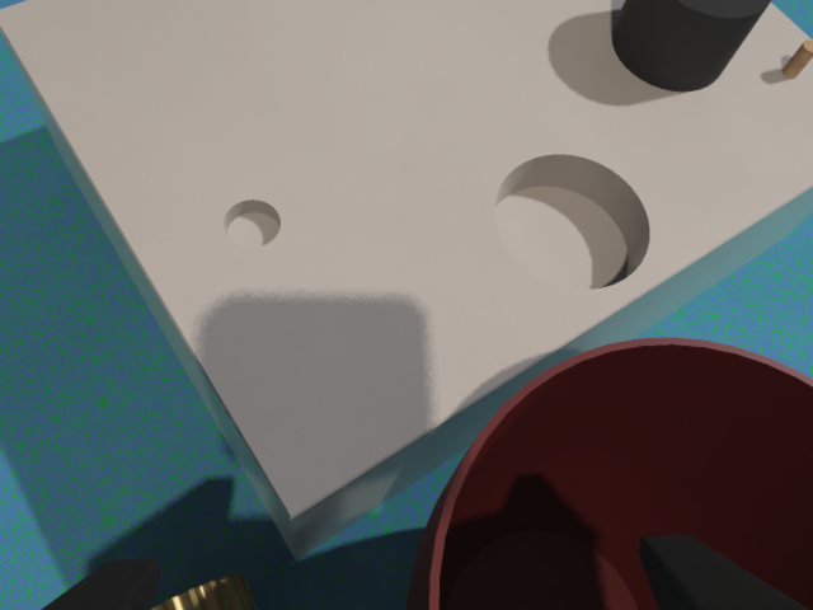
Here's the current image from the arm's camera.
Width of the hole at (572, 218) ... 3.9 cm
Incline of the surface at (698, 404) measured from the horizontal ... 89°
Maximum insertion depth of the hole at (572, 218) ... 1.4 cm
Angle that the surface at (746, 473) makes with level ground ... 86°
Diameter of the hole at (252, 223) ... 1.3 cm
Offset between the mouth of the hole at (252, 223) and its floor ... 0.5 cm
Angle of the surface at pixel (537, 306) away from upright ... 90°
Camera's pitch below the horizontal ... 63°
